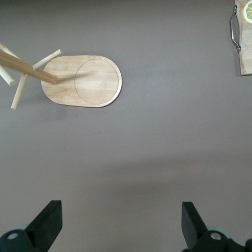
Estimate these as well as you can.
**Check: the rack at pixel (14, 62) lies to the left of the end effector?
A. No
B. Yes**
B

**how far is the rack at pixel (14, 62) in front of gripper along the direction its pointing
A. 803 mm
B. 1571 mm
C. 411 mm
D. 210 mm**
D

